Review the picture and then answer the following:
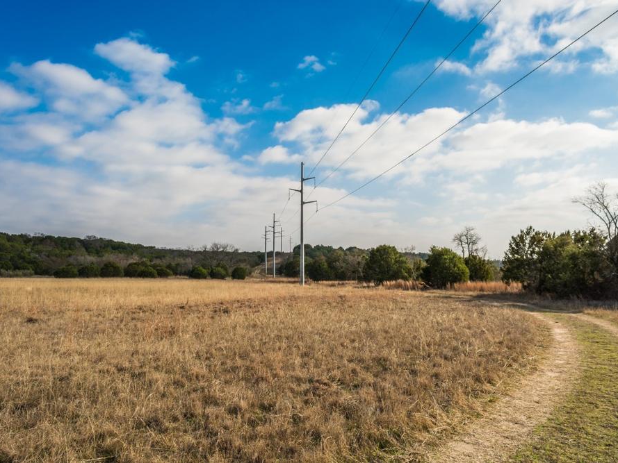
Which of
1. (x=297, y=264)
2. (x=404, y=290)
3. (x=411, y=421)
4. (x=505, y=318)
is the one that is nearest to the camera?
(x=411, y=421)

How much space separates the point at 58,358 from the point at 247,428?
5.40 meters

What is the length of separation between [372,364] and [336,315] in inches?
261

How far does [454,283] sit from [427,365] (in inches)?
1169

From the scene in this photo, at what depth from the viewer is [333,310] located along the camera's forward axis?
606 inches

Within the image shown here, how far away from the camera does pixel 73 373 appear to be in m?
6.66

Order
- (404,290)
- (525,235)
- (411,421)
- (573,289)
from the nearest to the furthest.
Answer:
1. (411,421)
2. (573,289)
3. (525,235)
4. (404,290)

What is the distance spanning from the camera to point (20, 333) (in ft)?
34.7

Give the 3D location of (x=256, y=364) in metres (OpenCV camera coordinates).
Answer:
(-1.02, 2.63, 7.15)

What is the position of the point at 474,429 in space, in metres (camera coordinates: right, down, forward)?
(2.07, 2.48, 4.53)

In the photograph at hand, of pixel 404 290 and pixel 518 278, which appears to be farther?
pixel 404 290

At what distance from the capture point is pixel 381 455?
13.0 ft

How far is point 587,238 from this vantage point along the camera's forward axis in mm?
22980

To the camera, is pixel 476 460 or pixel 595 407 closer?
pixel 476 460

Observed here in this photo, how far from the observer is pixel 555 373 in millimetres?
6768

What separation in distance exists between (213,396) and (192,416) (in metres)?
0.56

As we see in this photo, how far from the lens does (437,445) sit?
13.6ft

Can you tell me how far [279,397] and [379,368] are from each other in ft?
7.52

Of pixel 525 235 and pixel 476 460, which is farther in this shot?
pixel 525 235

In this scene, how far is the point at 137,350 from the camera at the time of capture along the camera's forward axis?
8470 mm

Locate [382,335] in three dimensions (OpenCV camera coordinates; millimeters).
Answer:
(1956, 2775, 9617)

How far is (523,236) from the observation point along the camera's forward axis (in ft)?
85.1

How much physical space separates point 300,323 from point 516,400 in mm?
7136
